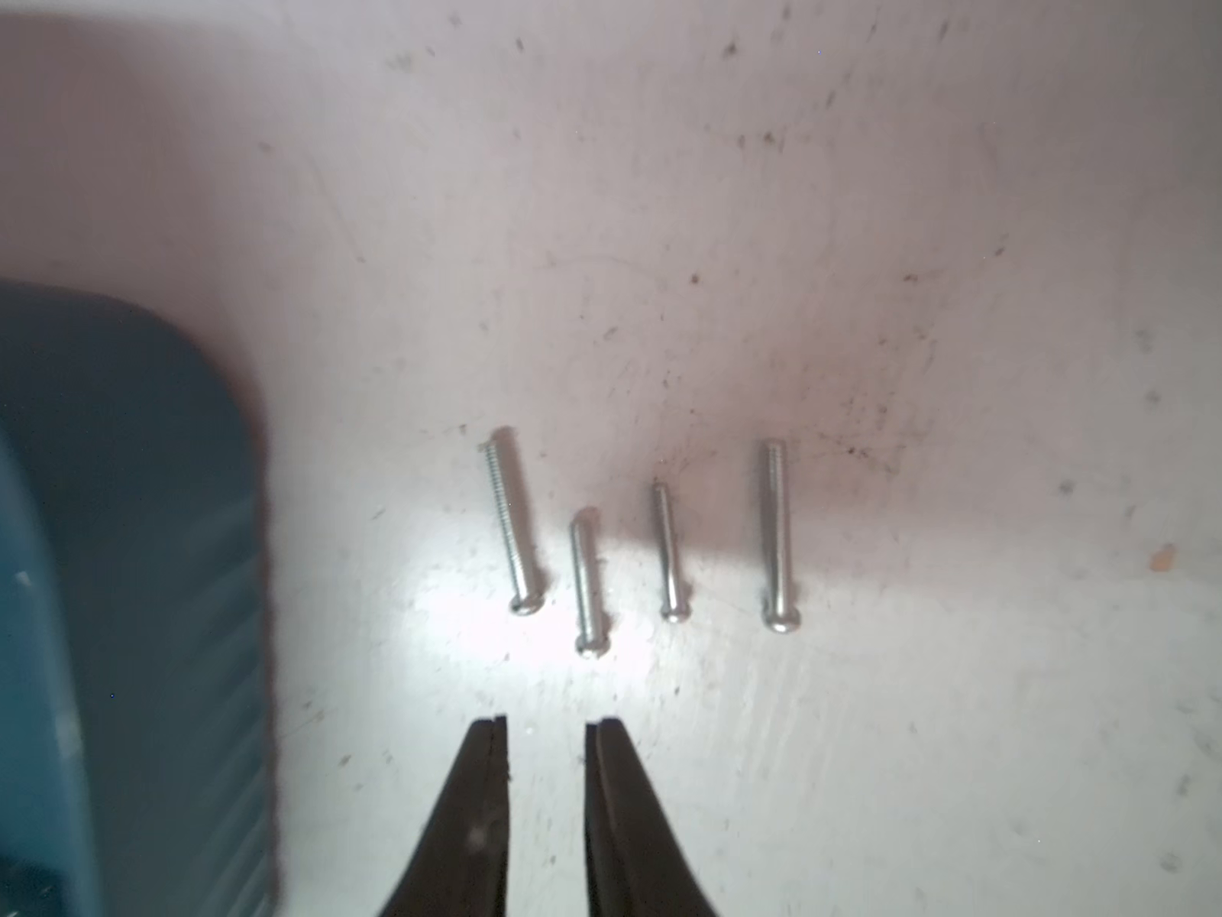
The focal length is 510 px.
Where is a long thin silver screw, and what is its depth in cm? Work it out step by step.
Position in the image: (782, 616)
Endpoints: (782, 441), (782, 633)
Size in pixels = 633 - 441 = 192 px
Real size ≈ 4.4 cm
Depth = focal length * real size / size in pixels = 510 * 4.4 / 192 = 11.7 cm
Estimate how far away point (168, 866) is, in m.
0.113
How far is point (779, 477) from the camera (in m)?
0.122
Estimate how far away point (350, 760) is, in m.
0.160
